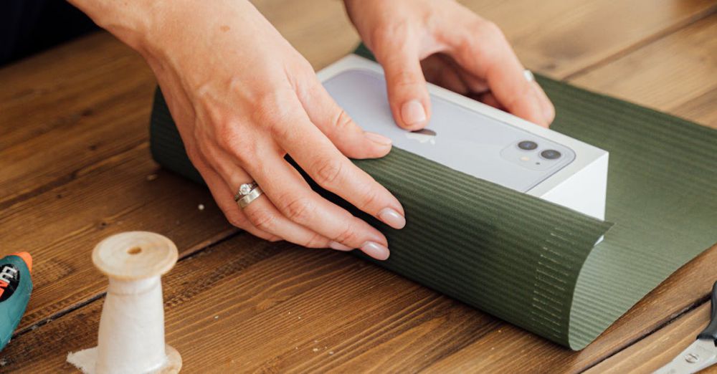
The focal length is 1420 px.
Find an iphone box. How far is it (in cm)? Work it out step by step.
Pixel: (477, 139)
Edge pixels: (318, 77), (604, 188)
Apparent size = sqrt((604 - 318)^2 + (188 - 77)^2) = 307 px
Actual size ≈ 15.0 cm
Distance from the camera = focal length * actual size / apparent size = 1420 * 15.0 / 307 = 69.4 cm
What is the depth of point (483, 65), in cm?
77.3
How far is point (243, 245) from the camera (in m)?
0.703
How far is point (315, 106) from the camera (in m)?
0.686
